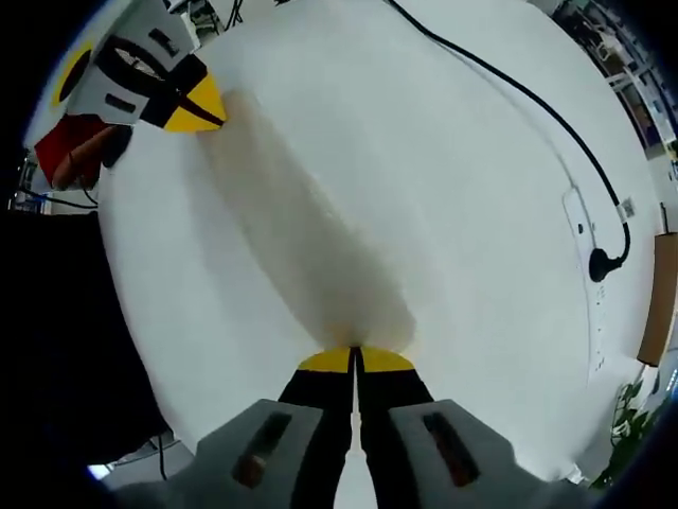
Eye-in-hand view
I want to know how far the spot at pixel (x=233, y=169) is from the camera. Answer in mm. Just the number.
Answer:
159
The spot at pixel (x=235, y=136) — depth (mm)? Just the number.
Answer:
160
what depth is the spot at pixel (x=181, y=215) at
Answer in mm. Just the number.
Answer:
161
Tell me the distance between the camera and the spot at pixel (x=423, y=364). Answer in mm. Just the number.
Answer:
144
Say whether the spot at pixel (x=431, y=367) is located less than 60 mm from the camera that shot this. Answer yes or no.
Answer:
No
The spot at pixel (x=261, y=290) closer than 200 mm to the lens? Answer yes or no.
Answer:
Yes
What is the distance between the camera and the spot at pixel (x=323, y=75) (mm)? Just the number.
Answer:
158
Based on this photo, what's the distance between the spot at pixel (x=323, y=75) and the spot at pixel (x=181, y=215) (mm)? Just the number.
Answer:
182
